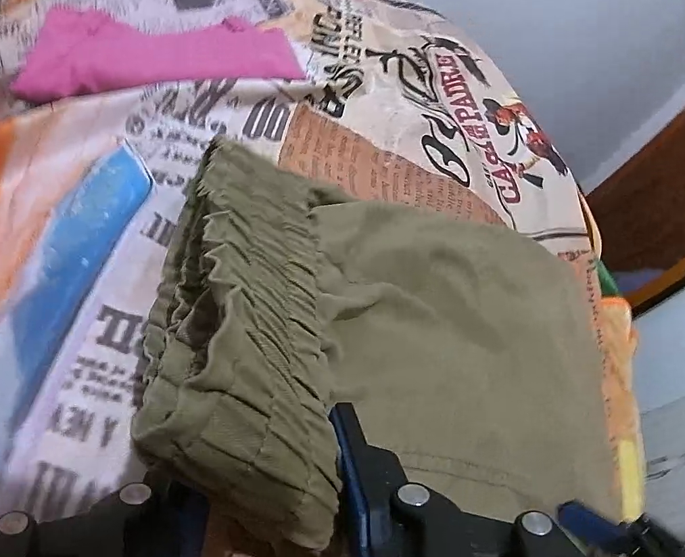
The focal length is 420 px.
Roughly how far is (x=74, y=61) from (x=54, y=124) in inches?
4.77

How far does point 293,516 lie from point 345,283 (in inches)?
4.42

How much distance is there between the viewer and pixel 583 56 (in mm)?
1462

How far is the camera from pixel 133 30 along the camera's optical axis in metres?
0.341

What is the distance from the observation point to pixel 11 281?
14.9 cm

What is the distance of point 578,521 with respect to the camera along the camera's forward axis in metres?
0.186

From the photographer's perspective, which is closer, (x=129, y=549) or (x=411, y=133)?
(x=129, y=549)

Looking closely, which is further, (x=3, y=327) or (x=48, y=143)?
(x=48, y=143)

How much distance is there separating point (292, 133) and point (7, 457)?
28.3cm

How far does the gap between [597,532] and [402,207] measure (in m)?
0.234

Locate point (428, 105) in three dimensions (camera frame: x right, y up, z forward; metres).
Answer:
(0.108, 0.205, 0.461)

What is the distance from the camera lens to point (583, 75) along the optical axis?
1554 millimetres

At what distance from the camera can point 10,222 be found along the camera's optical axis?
170mm

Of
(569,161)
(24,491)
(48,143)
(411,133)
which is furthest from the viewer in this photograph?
(569,161)

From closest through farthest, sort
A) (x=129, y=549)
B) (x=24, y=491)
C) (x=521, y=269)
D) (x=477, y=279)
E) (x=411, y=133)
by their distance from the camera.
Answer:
(x=129, y=549), (x=24, y=491), (x=477, y=279), (x=521, y=269), (x=411, y=133)

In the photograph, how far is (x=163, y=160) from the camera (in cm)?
21.8

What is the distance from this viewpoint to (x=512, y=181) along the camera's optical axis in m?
0.477

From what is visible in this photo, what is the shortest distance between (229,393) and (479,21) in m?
1.754

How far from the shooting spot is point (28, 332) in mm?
128

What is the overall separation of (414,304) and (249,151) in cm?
10.9

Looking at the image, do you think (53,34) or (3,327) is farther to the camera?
(53,34)

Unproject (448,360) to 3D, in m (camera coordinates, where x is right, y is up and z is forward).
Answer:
(0.053, -0.039, 0.197)

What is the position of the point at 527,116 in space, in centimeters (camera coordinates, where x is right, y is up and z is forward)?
(27.9, 24.0, 54.0)
